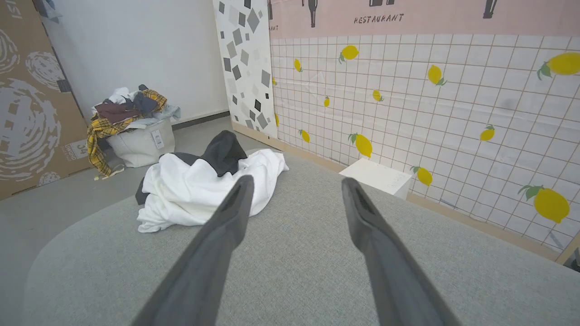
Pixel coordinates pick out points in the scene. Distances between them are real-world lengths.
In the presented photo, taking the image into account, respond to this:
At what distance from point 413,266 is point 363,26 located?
91.6 cm

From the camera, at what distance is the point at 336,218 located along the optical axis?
0.341 meters

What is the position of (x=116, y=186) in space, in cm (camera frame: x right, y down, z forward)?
(-97.8, 14.1, 123.3)

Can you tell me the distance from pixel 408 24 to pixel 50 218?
5.596 ft

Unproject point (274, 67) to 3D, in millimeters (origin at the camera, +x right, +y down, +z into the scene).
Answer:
(-78, -503, 1183)

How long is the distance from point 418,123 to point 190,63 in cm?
173.2

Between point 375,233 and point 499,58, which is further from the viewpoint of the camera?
point 499,58

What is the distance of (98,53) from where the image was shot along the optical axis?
1.395 metres

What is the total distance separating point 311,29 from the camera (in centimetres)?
94.1

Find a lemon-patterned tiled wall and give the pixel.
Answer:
(431, 99)

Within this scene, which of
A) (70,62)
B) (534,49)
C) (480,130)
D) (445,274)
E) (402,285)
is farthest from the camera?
(70,62)

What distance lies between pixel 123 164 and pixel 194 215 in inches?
56.96

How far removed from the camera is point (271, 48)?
1144 mm

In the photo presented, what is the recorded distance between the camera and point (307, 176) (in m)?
0.463

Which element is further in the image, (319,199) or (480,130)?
(480,130)

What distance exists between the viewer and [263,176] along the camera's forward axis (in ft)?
1.205

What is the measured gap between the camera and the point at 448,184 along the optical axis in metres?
0.766

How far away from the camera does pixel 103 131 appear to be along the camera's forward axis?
1178 millimetres
